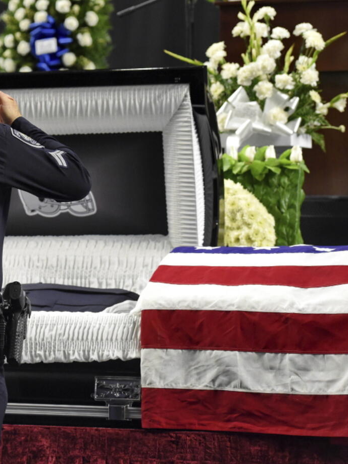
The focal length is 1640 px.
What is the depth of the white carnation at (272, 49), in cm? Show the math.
Endpoints: (262, 47), (281, 54)
Physical span ≈ 8.9 cm
Span in the image = √((281 - 262)² + (54 - 47)²) = 20 px
Depth = focal length × physical span / span in the image = 1640 × 8.9 / 20 = 729.8 cm
